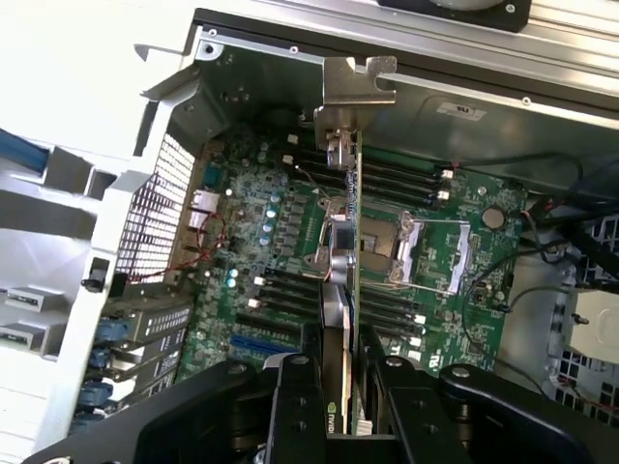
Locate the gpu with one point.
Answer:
(345,262)

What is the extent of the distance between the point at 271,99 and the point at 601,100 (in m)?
0.223

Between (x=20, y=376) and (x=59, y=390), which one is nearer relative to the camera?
(x=59, y=390)

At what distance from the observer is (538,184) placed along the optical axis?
1.135 feet

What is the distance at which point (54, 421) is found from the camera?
0.203 meters

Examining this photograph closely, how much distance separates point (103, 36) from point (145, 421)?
0.457 metres

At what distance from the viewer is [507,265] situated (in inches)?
13.80

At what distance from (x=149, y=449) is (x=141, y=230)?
20.0 centimetres

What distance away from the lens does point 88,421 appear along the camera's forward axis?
0.231 meters

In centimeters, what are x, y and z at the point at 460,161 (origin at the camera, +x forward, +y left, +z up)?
(34.8, -14.0, 6.8)

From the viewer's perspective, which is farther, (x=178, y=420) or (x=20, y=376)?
(x=20, y=376)

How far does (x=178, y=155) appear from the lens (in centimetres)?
29.7

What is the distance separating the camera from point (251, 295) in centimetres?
35.7

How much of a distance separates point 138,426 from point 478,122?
269mm

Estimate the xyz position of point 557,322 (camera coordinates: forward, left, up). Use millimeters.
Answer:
(360, -238, -82)

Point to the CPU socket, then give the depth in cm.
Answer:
[387, 247], 35.6 cm

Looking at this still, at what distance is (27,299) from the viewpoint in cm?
35.5

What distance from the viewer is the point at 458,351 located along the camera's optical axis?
34.7 cm

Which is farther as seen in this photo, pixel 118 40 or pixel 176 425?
pixel 118 40
